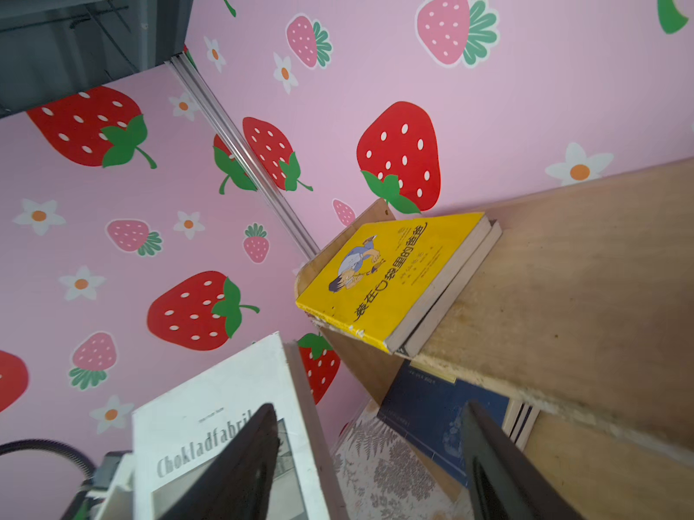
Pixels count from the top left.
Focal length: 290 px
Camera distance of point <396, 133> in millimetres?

It's about 449 mm away.

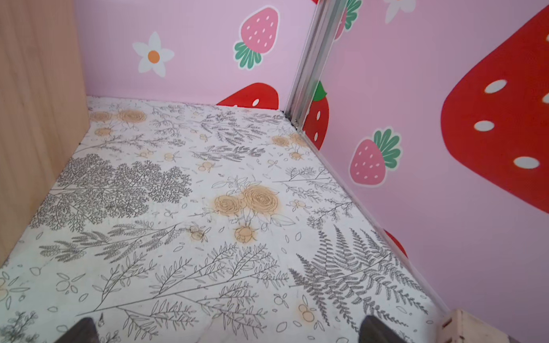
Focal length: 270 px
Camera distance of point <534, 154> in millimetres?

It's about 256 mm away.

